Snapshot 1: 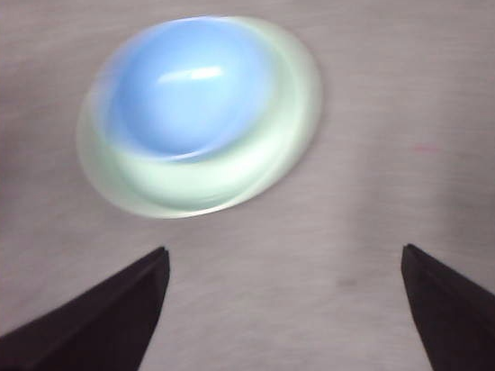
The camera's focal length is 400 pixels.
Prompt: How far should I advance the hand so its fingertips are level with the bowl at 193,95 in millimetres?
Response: 291

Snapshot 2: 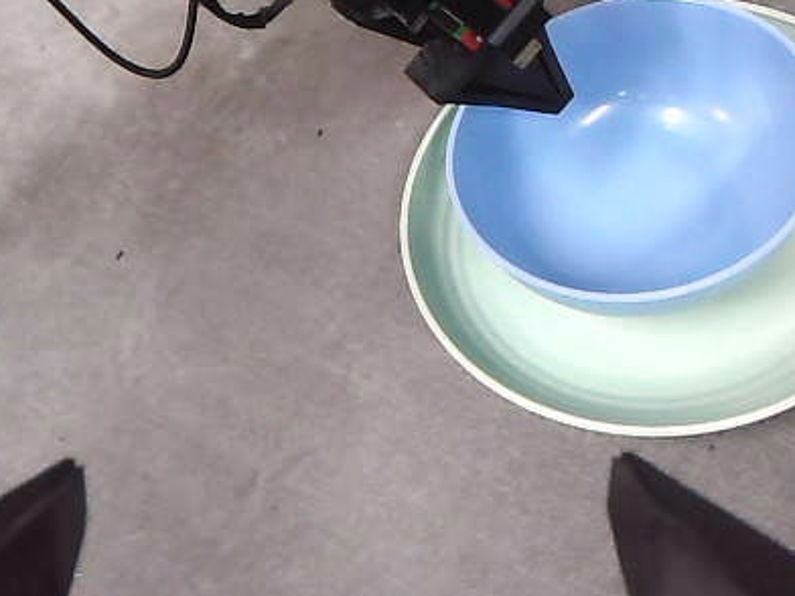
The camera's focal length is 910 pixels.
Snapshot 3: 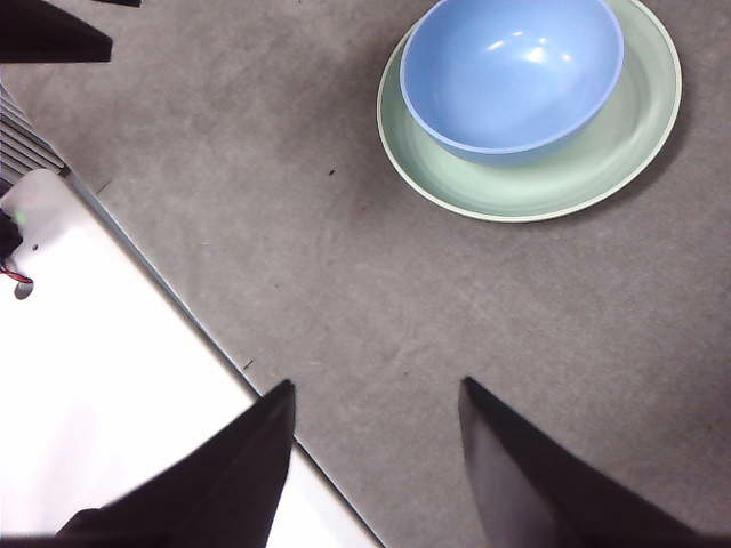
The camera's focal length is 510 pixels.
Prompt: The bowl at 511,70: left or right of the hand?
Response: right

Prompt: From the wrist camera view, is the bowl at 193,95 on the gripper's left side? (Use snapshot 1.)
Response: yep

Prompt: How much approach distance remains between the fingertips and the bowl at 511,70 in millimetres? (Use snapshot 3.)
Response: 304

